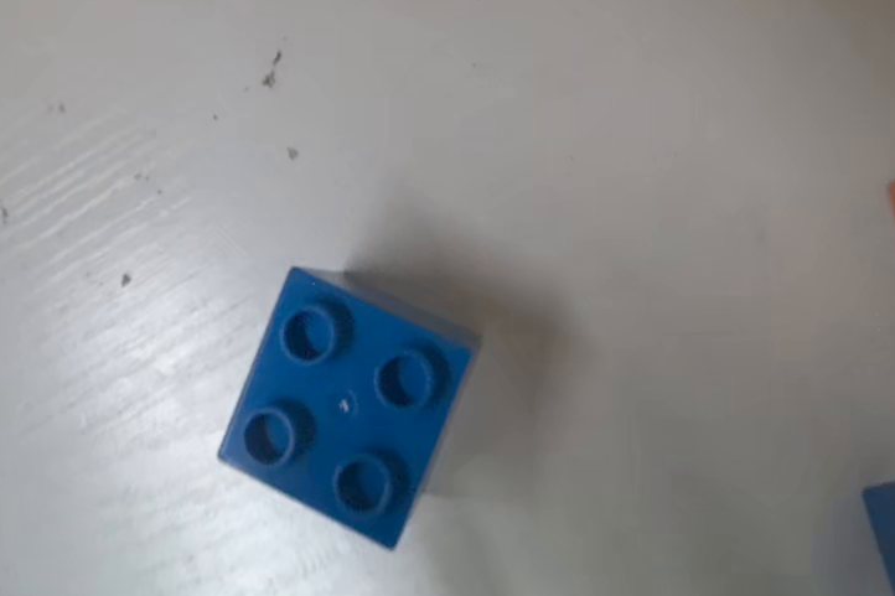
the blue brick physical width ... 3.0cm
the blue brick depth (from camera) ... 12.6cm
